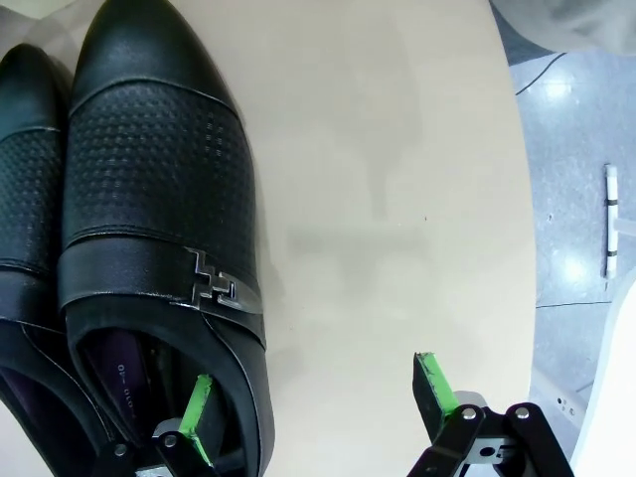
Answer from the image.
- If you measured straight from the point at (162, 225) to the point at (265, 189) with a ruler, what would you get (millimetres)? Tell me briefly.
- approx 80 millimeters
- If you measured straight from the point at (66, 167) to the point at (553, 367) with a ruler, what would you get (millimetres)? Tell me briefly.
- approx 1729 millimeters
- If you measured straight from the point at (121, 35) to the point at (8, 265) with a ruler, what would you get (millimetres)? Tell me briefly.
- approx 118 millimeters
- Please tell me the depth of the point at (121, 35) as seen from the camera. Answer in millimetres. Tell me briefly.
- Somewhere near 134 millimeters.
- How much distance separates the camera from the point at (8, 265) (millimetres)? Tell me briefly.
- Roughly 116 millimeters from the viewpoint.
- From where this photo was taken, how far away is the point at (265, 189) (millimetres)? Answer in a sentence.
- It's 197 millimeters away.
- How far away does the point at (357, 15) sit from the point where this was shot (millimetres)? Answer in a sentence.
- It's roughly 178 millimeters from the lens.
